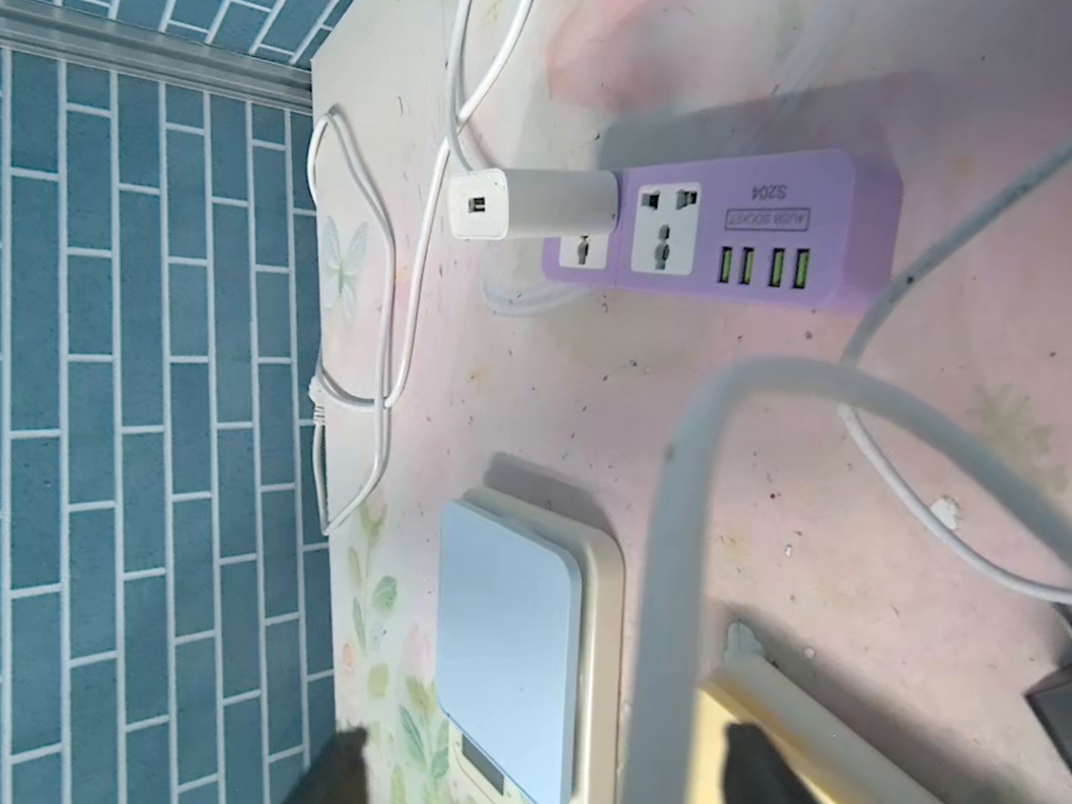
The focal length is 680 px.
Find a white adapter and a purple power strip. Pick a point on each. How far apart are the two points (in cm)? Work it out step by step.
White adapter: at (502, 205), depth ≈ 27.0 cm
Purple power strip: at (766, 230), depth ≈ 24.2 cm
Offset in the image plane ≈ 9.5 cm
Depth offset = 27.0 − 24.2 = 2.8 cm
Distance = √(offset in the image plane² + depth offset²) = √(9.5² + 2.8²) = 9.9 cm
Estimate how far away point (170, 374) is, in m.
0.657
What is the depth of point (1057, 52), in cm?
19.9
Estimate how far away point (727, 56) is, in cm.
29.2
